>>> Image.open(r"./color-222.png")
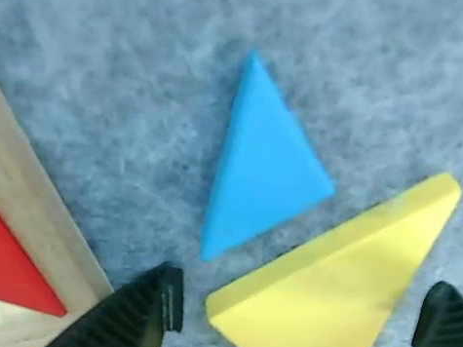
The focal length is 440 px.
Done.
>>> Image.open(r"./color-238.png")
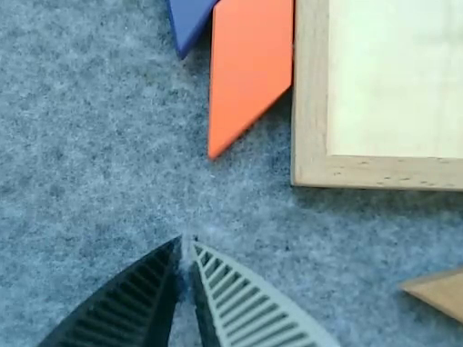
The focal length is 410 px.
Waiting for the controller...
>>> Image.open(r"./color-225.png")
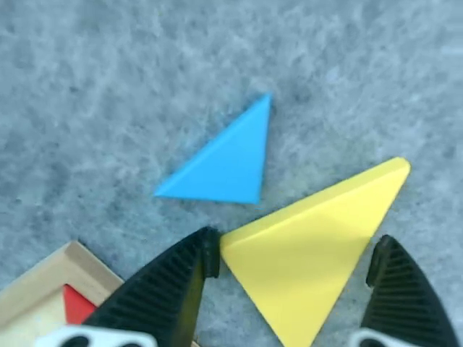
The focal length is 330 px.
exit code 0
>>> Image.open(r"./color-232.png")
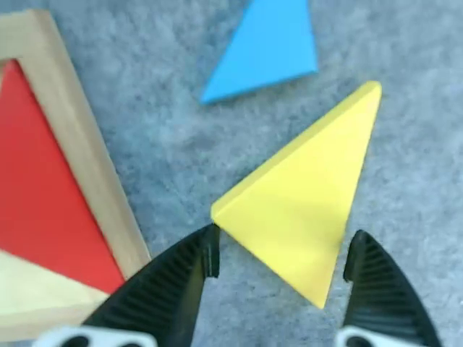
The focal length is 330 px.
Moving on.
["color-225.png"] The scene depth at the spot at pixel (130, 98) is 9.9 cm.
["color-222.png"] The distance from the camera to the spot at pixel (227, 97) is 8.9 cm.
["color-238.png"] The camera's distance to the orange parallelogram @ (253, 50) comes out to 12.5 cm.
